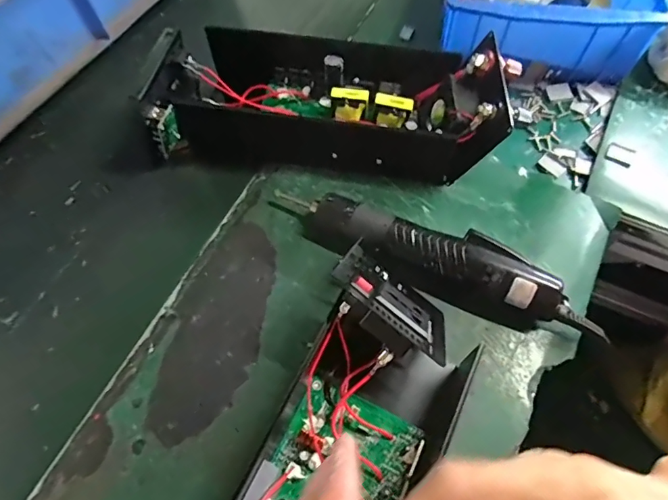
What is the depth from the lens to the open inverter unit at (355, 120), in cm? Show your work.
Opposite edges: (139, 101), (512, 110)
Actual size across the view ≈ 34.3 cm
Size in pixels = √((512 − 139)² + (110 − 101)²) = 373 px
Focal length ≈ 460 px
Distance = focal length × actual size / size in pixels = 460 × 34.3 / 373 = 42.3 cm
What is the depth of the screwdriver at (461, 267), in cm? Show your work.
Opposite edges: (274, 193), (608, 341)
Actual size across the view ≈ 29.0 cm
Size in pixels = √((608 − 274)² + (341 − 193)²) = 365 px
Distance = focal length × actual size / size in pixels = 460 × 29.0 / 365 = 36.5 cm
